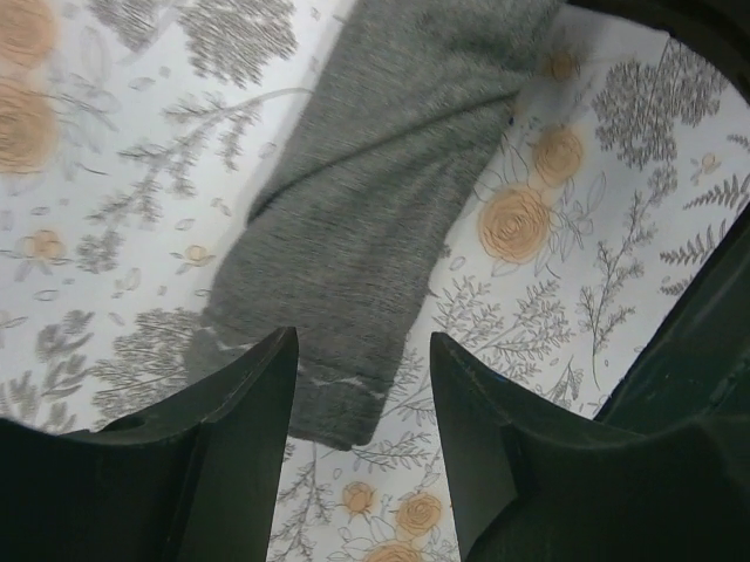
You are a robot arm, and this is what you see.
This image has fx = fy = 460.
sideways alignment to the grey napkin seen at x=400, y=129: Right 1.5 cm
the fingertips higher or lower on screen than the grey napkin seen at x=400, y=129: Lower
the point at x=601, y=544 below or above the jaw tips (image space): Below
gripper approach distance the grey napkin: 8.9 cm
